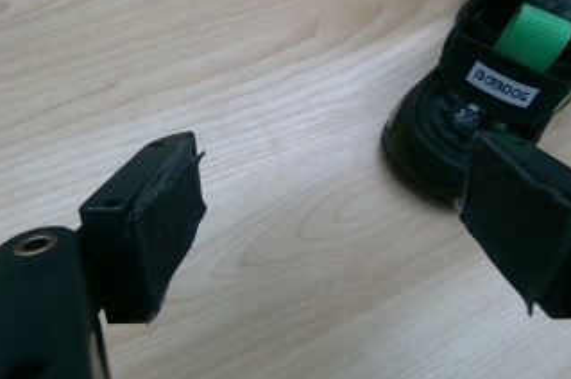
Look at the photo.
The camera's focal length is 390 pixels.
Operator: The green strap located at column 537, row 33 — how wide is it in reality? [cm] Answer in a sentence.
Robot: To grasp the green strap located at column 537, row 33, the gripper must open about 2 cm.
